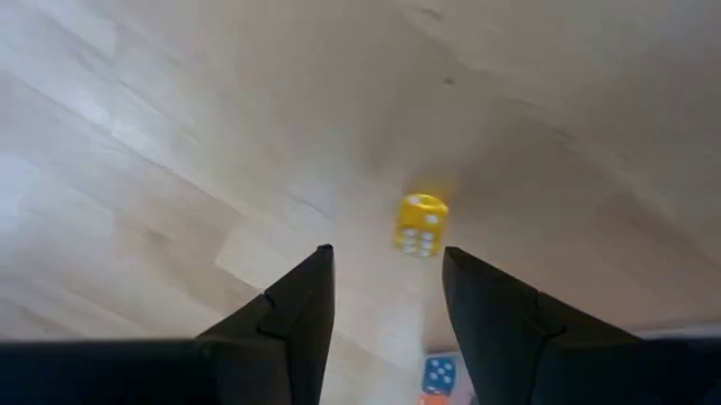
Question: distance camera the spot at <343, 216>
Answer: 12.8 centimeters

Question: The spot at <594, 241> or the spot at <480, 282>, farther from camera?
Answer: the spot at <594, 241>

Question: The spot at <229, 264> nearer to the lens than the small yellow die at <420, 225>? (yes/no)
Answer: no

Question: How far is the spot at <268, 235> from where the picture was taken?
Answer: 14.6 centimeters

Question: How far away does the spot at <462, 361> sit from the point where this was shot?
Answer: 16.6 centimeters

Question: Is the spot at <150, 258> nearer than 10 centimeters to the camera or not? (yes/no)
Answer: no

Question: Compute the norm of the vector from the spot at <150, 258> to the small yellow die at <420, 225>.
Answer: 14.7 centimeters

